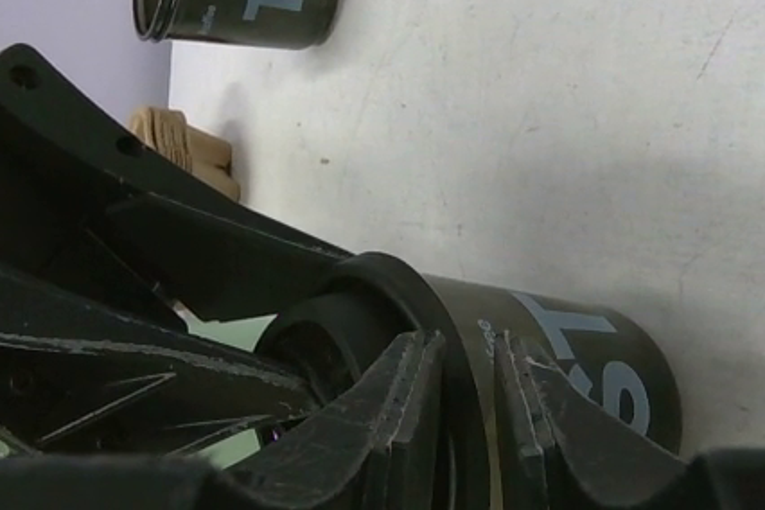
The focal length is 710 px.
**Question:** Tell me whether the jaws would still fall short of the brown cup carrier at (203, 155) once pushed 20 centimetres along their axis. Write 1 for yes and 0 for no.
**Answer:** 1

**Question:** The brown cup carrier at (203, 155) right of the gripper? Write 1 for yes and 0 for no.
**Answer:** 0

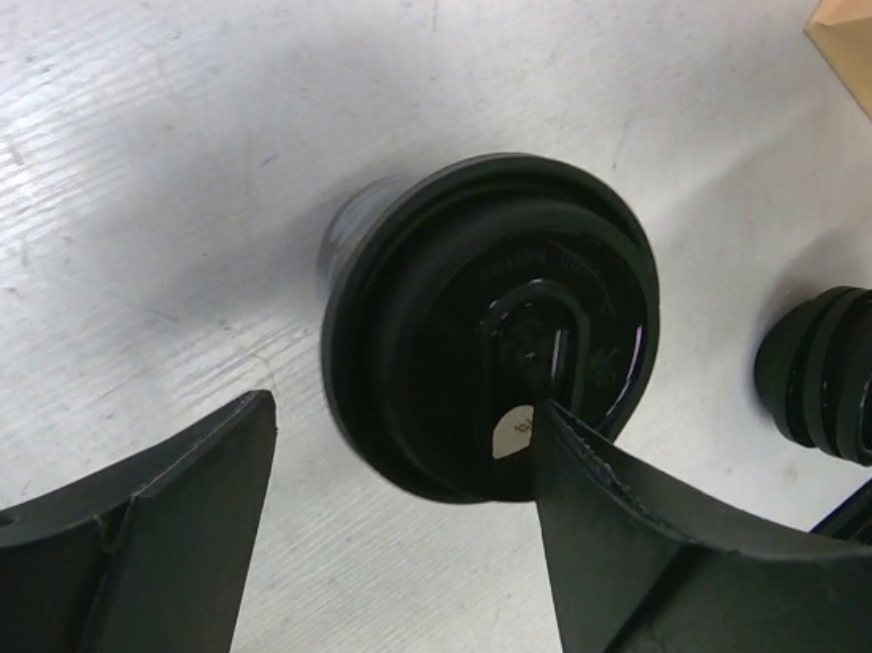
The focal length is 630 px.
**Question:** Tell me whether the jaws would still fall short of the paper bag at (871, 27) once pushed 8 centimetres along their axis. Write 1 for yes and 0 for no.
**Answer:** 1

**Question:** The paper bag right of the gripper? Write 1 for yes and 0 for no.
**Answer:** 1

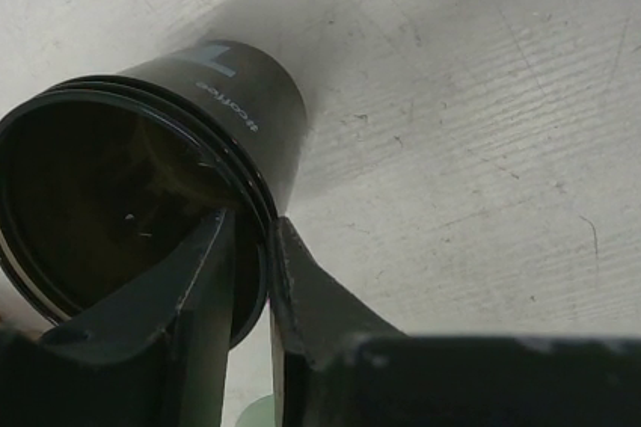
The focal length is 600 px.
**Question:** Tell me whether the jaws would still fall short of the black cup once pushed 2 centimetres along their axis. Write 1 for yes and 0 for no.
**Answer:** 1

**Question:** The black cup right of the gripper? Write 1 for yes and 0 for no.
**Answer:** 0

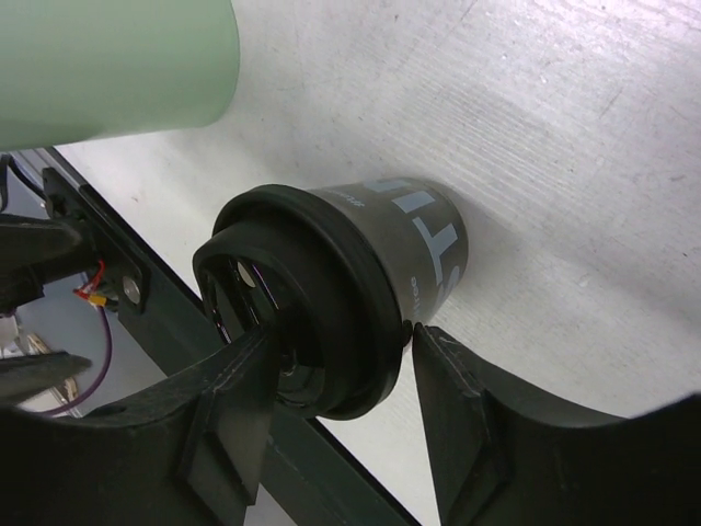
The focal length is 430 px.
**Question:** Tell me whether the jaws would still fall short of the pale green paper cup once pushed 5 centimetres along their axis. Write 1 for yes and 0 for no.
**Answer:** 1

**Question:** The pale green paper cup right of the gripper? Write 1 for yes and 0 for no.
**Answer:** 0

